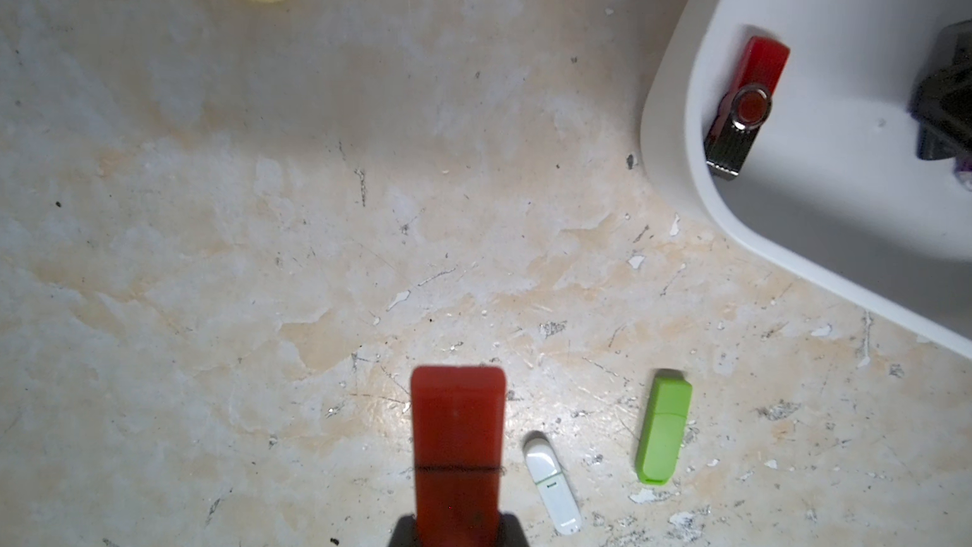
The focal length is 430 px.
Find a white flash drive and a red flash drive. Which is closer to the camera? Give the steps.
White flash drive: pixel (552, 484), depth ~ 23.5 cm
Red flash drive: pixel (458, 431), depth ~ 7.2 cm
Compare the depths: 7.2 < 23.5
Answer: red flash drive
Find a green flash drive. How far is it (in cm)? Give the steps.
Pixel: (662, 428)
Opposite edges: (651, 485), (675, 370)
Apparent size = sqrt((675 - 651)**2 + (485 - 370)**2) = 117 px
Physical size ~ 6.1 cm
Depth = focal length * physical size / apparent size = 430 * 6.1 / 117 = 22.4 cm
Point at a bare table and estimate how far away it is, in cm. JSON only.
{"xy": [204, 240], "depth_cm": 21.0}
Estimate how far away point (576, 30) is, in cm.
19.4
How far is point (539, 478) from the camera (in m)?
0.23
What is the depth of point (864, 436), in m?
0.24
